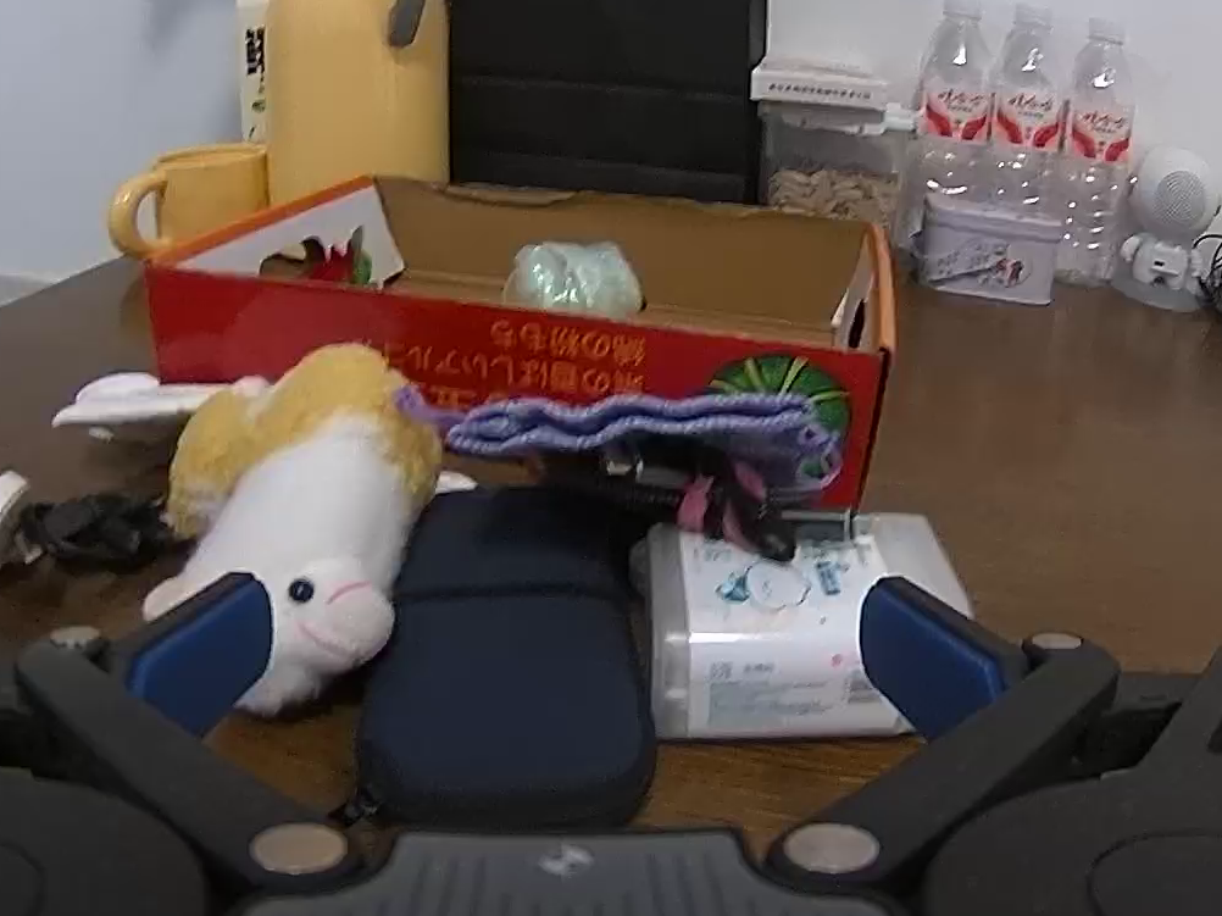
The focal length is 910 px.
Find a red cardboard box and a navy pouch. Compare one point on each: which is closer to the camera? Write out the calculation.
Red cardboard box: at (760, 299), depth: about 53.2 cm
Navy pouch: at (509, 690), depth: about 21.2 cm
Comparison: 21.2 < 53.2
Answer: navy pouch
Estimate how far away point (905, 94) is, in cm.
69.8
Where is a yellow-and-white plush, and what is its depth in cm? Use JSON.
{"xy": [306, 481], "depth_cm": 24.2}
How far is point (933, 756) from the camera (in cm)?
6.7
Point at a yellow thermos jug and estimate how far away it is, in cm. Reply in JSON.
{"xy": [354, 25], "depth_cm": 58.6}
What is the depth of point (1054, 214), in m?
0.655
